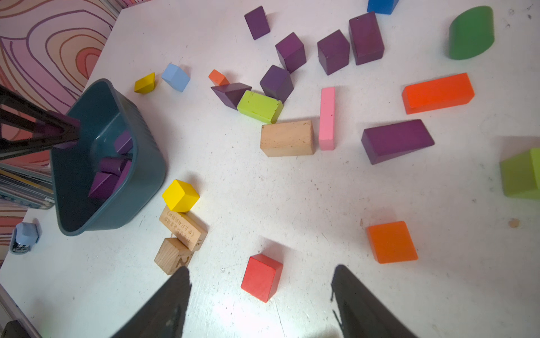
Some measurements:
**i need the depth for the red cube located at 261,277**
Approx. 0.189 m

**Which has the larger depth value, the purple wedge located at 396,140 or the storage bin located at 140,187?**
The storage bin

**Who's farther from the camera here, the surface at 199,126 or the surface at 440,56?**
The surface at 199,126

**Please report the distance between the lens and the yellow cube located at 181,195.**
Approx. 0.254 m

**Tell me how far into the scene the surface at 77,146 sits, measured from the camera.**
Approx. 0.381 m

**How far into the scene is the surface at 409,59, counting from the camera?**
Approx. 0.223 m

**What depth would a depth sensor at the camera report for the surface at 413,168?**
Approx. 0.192 m

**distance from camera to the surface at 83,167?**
Approx. 0.366 m

